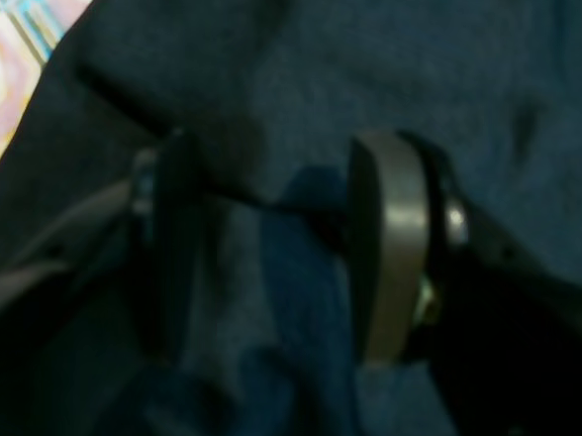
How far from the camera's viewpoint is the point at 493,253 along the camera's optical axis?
0.270ft

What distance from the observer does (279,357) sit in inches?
5.48

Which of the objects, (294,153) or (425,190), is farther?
(294,153)

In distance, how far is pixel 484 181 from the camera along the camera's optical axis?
146 millimetres

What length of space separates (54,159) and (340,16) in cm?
8.3

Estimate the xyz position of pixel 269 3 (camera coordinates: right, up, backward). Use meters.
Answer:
(-0.006, 0.056, -0.141)

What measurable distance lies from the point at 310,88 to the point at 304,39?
0.49 inches

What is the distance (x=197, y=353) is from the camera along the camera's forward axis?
0.14m

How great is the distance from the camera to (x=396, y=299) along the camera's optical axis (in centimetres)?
9.0

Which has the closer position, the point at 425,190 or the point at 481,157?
the point at 425,190

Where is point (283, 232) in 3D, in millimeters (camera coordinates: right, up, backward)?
(-2, -4, -141)

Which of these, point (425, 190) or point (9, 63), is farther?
point (9, 63)

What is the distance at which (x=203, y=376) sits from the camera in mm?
138

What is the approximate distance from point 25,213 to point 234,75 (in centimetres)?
6.5

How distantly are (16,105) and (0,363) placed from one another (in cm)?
10.8

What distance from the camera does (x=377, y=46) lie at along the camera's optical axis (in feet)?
0.47

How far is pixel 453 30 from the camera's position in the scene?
0.15 meters

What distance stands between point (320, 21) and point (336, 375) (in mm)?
91

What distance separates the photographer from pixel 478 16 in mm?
152

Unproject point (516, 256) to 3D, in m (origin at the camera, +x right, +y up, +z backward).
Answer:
(0.033, -0.006, -0.081)

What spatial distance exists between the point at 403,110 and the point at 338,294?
0.05m
